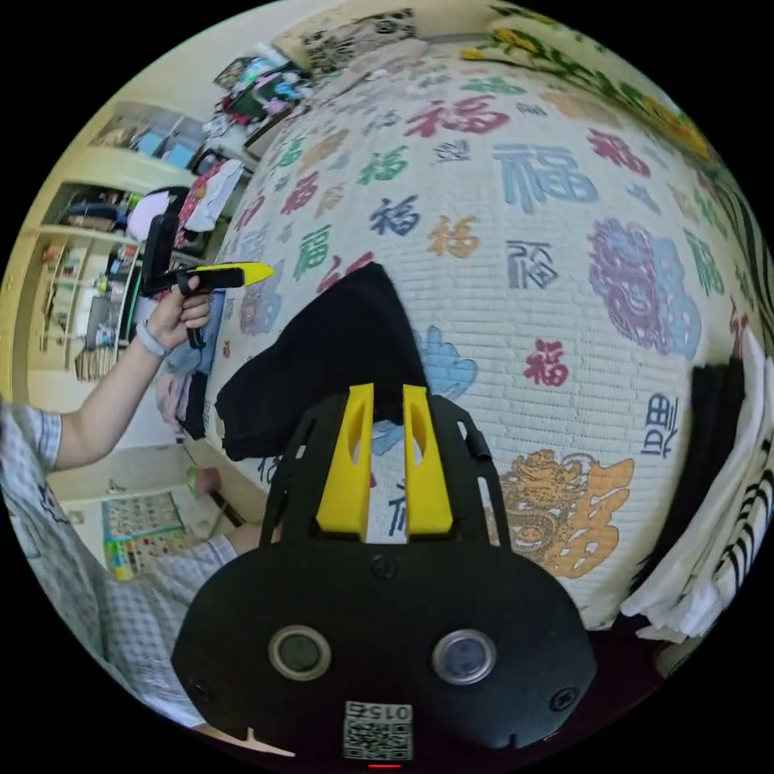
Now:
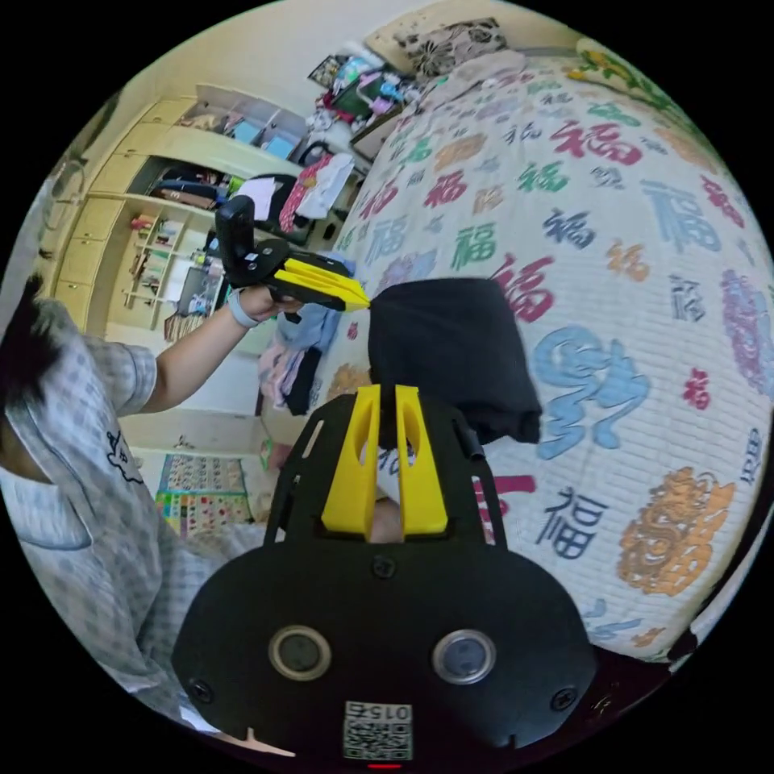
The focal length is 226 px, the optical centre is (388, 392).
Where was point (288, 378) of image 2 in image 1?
[181, 404]
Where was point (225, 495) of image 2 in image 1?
[164, 532]
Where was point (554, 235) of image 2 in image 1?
[378, 227]
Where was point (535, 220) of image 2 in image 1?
[364, 214]
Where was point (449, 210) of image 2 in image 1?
[299, 215]
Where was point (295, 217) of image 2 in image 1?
[184, 232]
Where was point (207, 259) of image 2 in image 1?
[109, 284]
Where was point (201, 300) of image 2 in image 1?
[106, 329]
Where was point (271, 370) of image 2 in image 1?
[167, 398]
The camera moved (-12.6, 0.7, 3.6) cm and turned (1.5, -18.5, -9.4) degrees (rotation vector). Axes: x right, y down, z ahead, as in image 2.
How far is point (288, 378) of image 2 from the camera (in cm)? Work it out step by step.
Same point in image 1: (181, 404)
Lens distortion: too large to triangulate
Estimated depth ≈ 64.3 cm
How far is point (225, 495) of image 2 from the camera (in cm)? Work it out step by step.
Same point in image 1: (164, 532)
Lens distortion: too large to triangulate
Estimated depth ≈ 131.1 cm
